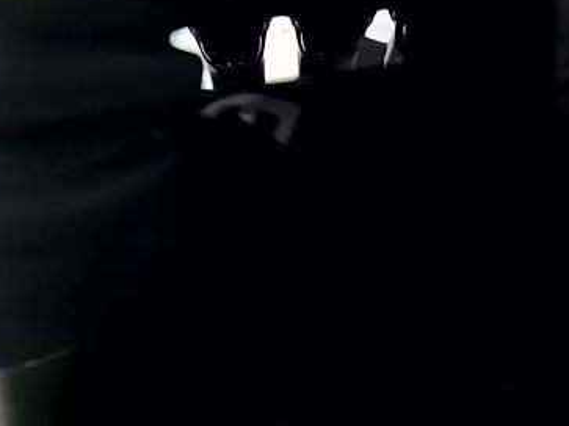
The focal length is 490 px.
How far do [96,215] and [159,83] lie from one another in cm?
1.6

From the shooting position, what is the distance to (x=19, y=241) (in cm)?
5.1

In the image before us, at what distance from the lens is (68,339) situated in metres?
0.060

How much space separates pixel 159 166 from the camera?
6.0 cm

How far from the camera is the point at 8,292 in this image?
0.176ft

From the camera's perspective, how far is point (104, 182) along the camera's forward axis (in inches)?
2.17

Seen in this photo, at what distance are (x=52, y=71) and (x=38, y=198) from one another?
0.040 ft

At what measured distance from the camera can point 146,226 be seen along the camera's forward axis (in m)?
0.061

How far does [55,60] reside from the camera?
0.159 ft

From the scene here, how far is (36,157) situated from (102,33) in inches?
0.54

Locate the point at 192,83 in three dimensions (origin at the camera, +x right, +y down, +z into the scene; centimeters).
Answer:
(-1.0, -1.4, 5.9)

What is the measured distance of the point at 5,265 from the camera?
5.2cm

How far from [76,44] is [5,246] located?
0.021m

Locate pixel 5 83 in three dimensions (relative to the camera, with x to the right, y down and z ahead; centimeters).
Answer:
(-2.5, -1.1, 4.7)

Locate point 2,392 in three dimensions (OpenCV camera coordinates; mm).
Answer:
(-36, 23, 60)

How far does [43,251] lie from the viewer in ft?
0.174
